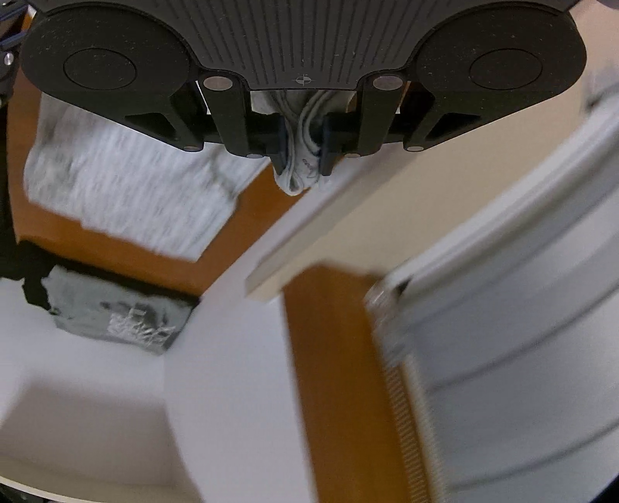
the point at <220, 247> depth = 18 in.
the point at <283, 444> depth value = 11 in.
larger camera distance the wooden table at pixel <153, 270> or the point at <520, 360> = The wooden table at pixel <153, 270>.
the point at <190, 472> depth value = 17 in.
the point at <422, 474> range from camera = 8 in.
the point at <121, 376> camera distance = 24 in.
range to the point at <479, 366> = 9 in.
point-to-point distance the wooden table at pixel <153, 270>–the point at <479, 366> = 21 in.
